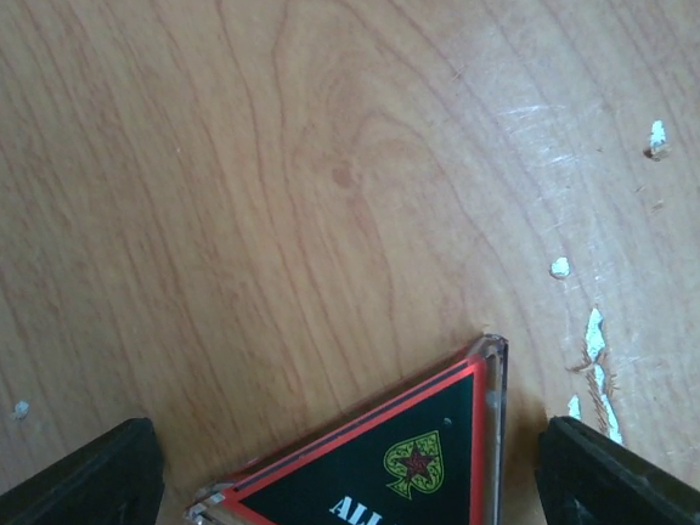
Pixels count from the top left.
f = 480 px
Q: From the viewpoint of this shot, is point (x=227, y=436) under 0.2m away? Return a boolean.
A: True
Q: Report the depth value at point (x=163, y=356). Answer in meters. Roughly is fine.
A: 0.10
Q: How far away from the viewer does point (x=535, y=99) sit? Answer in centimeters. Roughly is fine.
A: 10
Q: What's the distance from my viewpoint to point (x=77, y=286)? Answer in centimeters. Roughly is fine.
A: 10
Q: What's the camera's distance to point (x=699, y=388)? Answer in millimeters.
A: 97
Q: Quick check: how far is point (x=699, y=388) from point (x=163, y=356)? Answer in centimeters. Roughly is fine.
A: 11
